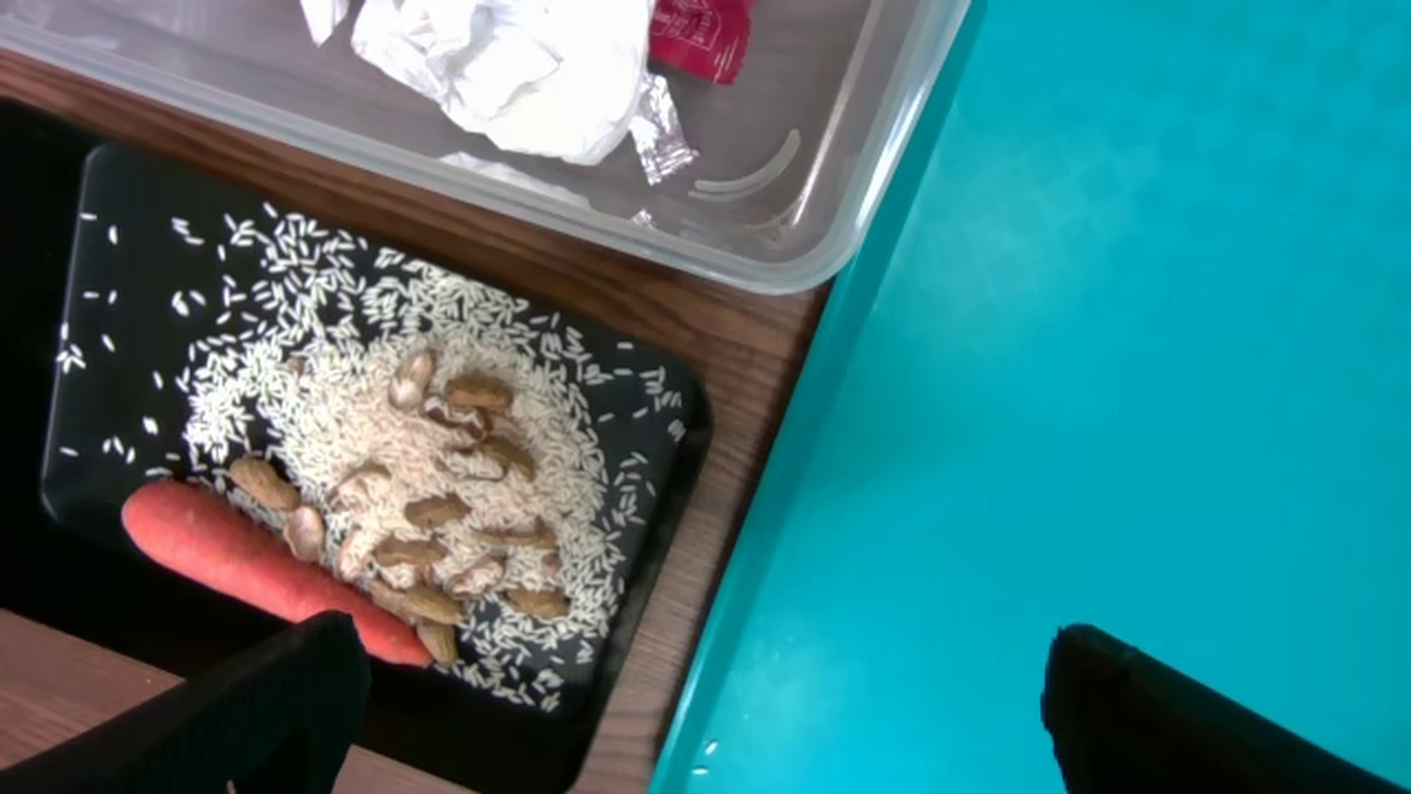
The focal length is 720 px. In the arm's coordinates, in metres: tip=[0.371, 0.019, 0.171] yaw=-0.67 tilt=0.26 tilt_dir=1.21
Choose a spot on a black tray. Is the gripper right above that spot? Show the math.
Black tray: at (80, 583)
Spot straight below the gripper: (746, 392)
Gap right in the image ≈ -0.278 m
Gap up in the image ≈ -0.087 m
Image right, in the arm's axes = (cos(yaw), sin(yaw)) = (cos(-0.67), sin(-0.67)) = (0.784, -0.621)
Image up, in the arm's axes = (-sin(yaw), cos(yaw)) = (0.621, 0.784)
Move = gap right · image right + gap up · image up = -0.278 · (0.784, -0.621) + (-0.087) · (0.621, 0.784) = (-0.272, 0.104) m
Target = tip + move = (0.371, 0.019) + (-0.272, 0.104) = (0.099, 0.123) m
Distance to move = √((-0.272)² + 0.104²) = 0.291 m
Lined up (within 0.02 m)? 0.291 ≥ 0.02, so no
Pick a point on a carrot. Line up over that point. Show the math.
Carrot: at (188, 530)
Spot straight below the gripper: (746, 392)
Gap right in the image ≈ -0.217 m
Gap up in the image ≈ -0.057 m
Image right, in the arm's axes = (cos(yaw), sin(yaw)) = (cos(-0.67), sin(-0.67)) = (0.784, -0.621)
Image up, in the arm's axes = (-sin(yaw), cos(yaw)) = (0.621, 0.784)
Move = gap right · image right + gap up · image up = -0.217 · (0.784, -0.621) + (-0.057) · (0.621, 0.784) = (-0.206, 0.090) m
Target = tip + move = (0.371, 0.019) + (-0.206, 0.090) = (0.165, 0.109) m
Distance to move = √((-0.206)² + 0.090²) = 0.225 m
Lined up already (within 0.02 m)? 0.225 ≥ 0.02, so no
